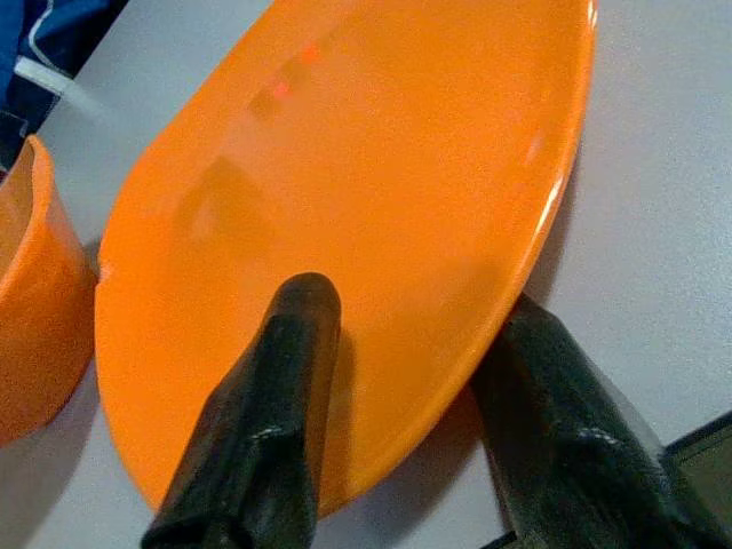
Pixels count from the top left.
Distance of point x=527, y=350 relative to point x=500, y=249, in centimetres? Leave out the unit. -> 2.6
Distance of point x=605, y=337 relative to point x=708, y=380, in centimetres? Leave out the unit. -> 1.7
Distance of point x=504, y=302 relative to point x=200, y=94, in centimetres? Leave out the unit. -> 21.8
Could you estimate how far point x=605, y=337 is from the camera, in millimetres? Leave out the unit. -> 86
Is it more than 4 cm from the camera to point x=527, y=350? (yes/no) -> yes
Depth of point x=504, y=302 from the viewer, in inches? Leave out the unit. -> 3.1
